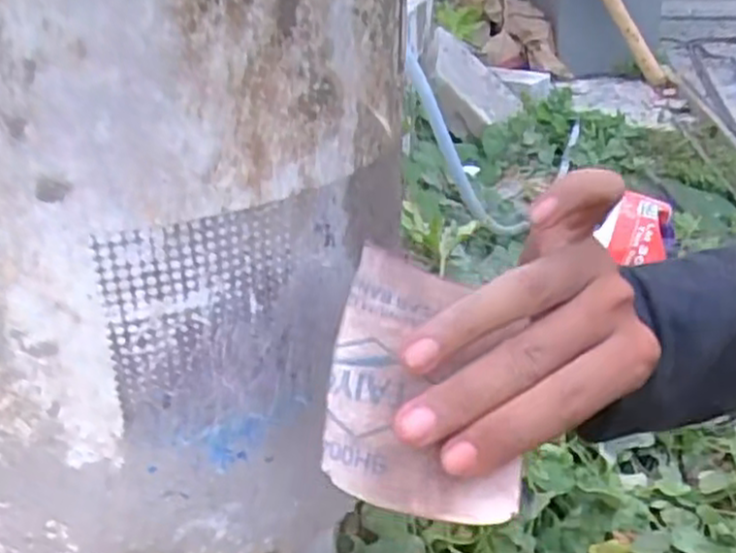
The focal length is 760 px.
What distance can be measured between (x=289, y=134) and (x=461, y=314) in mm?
90

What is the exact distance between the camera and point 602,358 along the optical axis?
27.6cm

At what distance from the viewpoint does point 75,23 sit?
227 millimetres

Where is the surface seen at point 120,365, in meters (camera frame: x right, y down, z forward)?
(-0.091, 0.032, 0.284)

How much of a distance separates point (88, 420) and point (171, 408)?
3.0 centimetres

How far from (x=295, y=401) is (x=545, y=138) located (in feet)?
6.116

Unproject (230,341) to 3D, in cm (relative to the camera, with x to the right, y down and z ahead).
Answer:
(-5.3, 2.5, 29.7)

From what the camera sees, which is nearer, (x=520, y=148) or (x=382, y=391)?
(x=382, y=391)

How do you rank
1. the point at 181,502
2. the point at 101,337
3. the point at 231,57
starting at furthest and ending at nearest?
the point at 181,502
the point at 101,337
the point at 231,57

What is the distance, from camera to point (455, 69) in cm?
207.4

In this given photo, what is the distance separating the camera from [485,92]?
2134mm

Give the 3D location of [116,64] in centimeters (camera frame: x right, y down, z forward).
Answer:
(-7.7, -6.5, 23.6)

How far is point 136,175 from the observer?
0.253 m

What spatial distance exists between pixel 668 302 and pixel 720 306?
28mm

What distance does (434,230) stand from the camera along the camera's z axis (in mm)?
1035

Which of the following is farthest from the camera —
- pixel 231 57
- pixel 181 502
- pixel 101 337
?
pixel 181 502

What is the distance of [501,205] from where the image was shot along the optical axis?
5.499ft

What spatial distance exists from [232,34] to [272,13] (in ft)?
0.054

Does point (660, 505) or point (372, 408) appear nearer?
point (372, 408)

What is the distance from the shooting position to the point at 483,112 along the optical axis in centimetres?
208.5

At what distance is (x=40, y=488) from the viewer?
0.307 metres

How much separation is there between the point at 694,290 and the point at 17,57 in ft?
1.000
